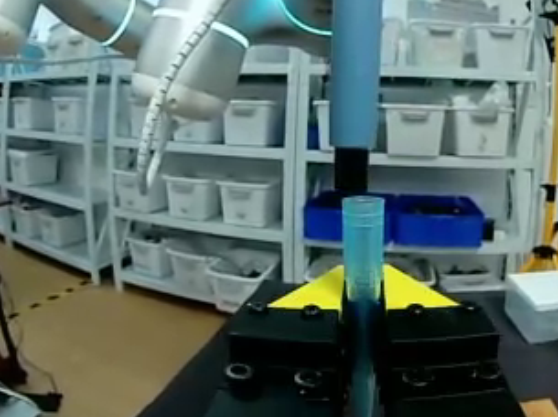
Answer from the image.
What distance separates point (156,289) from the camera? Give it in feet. 8.0
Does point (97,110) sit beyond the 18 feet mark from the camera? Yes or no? No.
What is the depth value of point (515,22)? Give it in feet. 6.0
